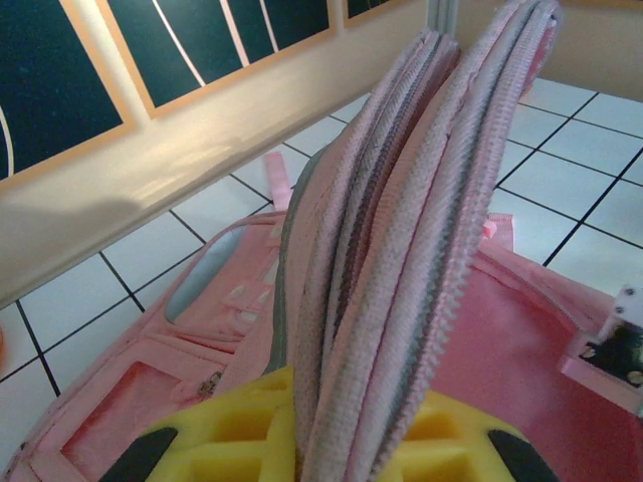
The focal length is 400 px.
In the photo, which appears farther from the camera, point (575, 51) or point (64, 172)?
point (575, 51)

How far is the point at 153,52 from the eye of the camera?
0.467 metres

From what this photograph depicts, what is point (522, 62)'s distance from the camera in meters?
0.066

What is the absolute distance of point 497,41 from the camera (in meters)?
0.068

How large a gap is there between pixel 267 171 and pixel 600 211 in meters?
0.409

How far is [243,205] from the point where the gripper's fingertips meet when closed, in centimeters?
44.6

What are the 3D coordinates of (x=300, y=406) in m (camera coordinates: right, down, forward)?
(-0.003, 0.027, 0.065)

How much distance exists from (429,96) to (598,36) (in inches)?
29.16

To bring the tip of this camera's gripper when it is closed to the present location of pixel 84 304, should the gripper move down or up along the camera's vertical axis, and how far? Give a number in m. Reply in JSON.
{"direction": "down", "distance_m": 0.034}

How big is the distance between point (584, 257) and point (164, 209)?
1.647ft

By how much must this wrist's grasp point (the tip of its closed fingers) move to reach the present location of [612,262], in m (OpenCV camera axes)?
(0.288, -0.015, 0.295)

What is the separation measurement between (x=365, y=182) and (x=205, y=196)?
0.505 metres

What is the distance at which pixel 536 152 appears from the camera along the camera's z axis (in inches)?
20.62

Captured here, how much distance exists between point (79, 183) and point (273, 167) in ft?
0.798

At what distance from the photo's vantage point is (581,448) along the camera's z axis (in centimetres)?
23.6

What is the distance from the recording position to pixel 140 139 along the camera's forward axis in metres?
0.500

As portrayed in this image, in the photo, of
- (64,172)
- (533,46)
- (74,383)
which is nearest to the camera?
(533,46)

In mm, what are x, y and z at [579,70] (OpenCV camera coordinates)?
(430, -286, 651)

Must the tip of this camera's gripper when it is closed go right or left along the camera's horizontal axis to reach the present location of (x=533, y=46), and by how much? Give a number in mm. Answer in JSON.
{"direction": "right", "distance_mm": 36}

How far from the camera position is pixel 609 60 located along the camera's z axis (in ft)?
2.022

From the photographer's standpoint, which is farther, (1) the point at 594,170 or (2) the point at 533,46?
(1) the point at 594,170

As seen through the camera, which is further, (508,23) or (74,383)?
(74,383)

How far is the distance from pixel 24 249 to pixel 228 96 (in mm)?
319

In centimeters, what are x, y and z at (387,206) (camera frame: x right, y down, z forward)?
(1.1, -0.6, 6.3)

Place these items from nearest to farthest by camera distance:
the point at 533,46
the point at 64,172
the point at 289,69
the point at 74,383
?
the point at 533,46 → the point at 74,383 → the point at 64,172 → the point at 289,69

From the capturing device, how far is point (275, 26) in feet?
1.835

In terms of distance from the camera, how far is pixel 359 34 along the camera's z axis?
2.192 feet
